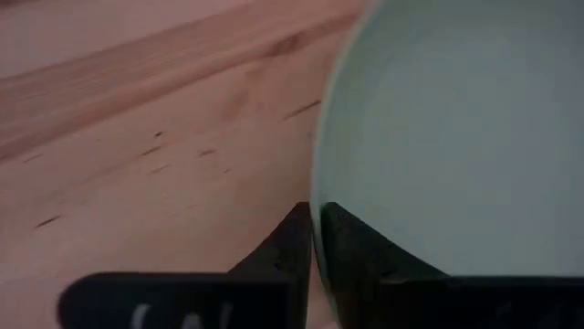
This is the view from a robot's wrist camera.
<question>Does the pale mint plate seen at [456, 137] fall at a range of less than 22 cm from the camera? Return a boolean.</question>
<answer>true</answer>
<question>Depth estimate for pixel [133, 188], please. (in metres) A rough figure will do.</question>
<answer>0.11 m</answer>
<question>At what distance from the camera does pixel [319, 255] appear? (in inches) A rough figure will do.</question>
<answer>4 in</answer>
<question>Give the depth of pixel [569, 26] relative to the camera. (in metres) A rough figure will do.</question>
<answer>0.13 m</answer>
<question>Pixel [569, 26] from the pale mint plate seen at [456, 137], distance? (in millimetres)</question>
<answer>73 mm</answer>
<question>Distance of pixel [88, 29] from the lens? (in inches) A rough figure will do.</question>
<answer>4 in</answer>
